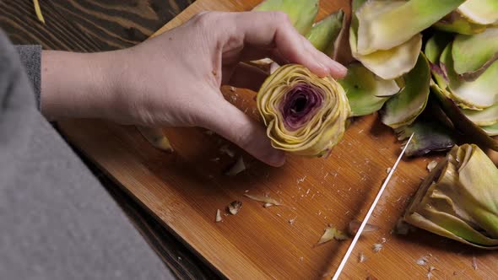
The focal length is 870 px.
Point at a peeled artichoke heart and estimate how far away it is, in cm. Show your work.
Pixel: (303, 110)
Opposite edges: (267, 78), (337, 142)
Span in the image = sqrt((337 - 267)**2 + (142 - 78)**2) = 95 px
True span ~ 5.3 cm
Distance = focal length * true span / span in the image = 870 * 5.3 / 95 = 48.5 cm
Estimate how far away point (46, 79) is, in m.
0.514
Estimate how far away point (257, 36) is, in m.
0.523
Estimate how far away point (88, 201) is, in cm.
34.1
